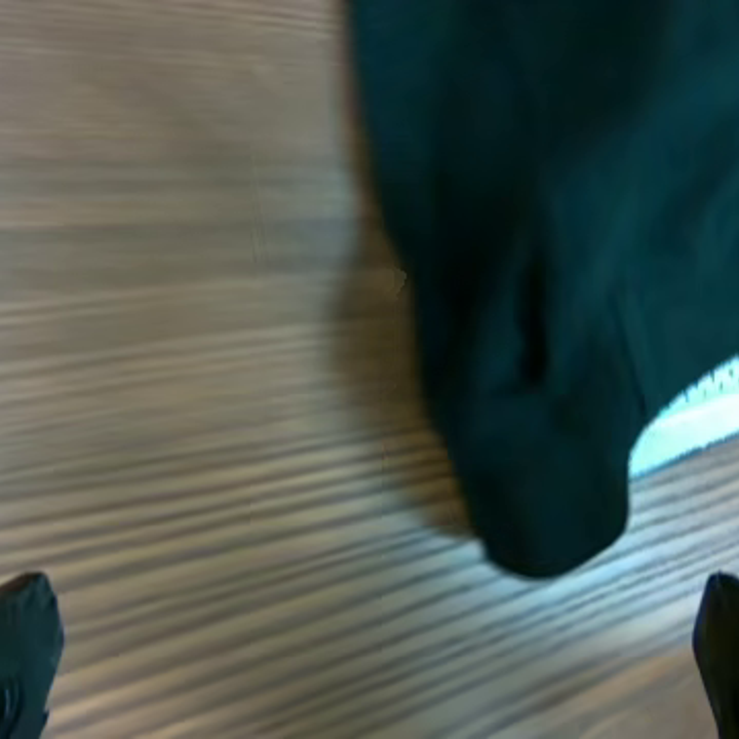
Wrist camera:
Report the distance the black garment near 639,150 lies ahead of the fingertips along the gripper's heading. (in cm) 14.2 centimeters more.
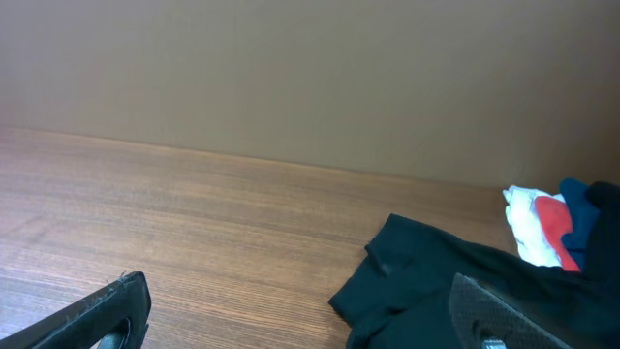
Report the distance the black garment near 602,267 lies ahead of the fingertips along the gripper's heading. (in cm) 21.3 centimeters more.
